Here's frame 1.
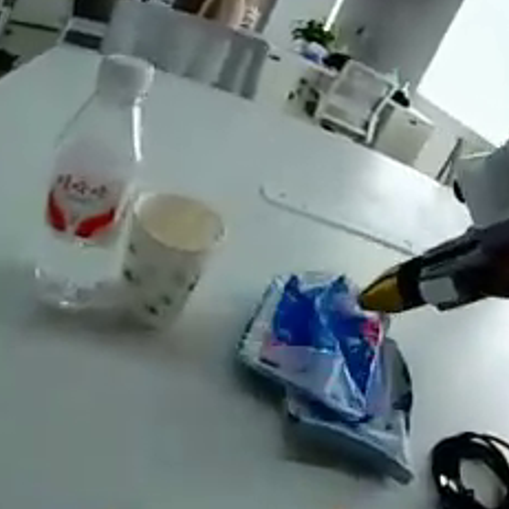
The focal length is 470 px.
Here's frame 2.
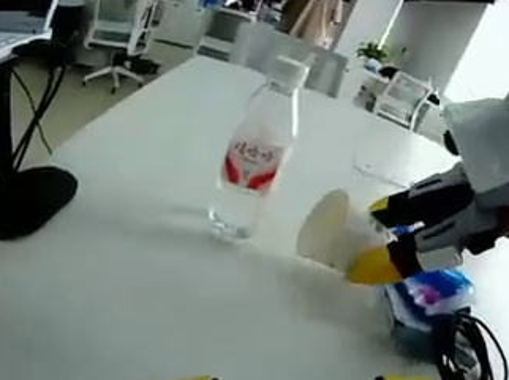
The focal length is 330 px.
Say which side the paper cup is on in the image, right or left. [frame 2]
right

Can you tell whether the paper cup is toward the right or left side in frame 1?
left

